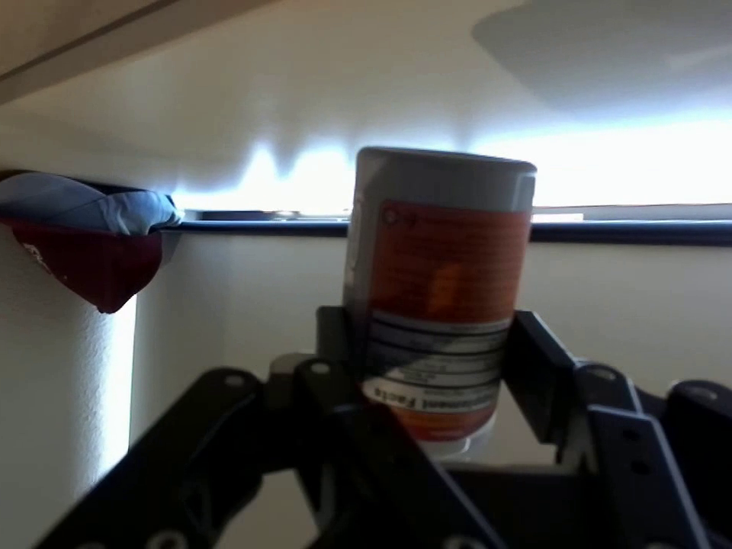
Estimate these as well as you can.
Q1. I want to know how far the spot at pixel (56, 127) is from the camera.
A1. Approximately 39.3 centimetres.

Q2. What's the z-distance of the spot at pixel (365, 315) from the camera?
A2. Approximately 15.3 centimetres.

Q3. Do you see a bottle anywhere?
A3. Yes.

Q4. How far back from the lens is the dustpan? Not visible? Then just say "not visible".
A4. not visible

